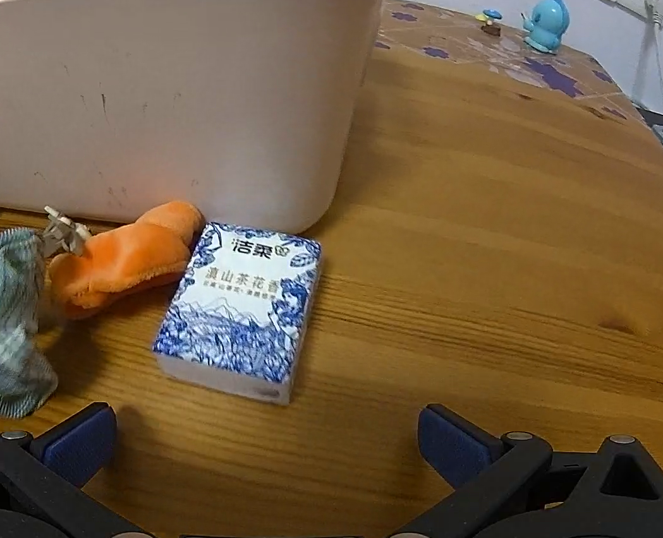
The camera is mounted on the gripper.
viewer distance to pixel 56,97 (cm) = 13.6
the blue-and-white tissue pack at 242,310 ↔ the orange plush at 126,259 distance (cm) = 4.5
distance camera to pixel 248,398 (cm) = 15.6
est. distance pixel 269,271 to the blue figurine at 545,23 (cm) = 47.0
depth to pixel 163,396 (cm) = 15.2
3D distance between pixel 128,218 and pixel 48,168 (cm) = 4.1
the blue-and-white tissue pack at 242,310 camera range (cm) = 15.4
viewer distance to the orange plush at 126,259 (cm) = 15.2
